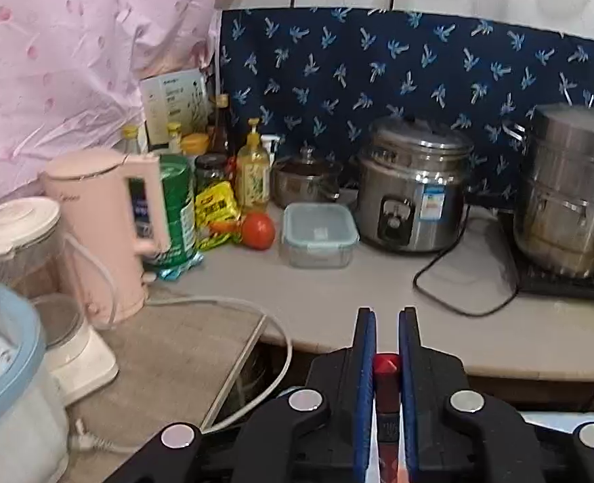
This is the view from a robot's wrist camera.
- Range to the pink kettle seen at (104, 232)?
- Roughly 22 in
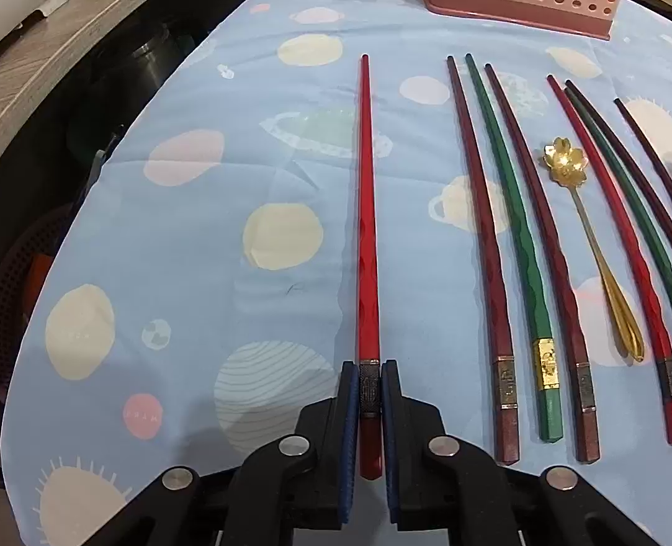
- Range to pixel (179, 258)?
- Roughly 6 in
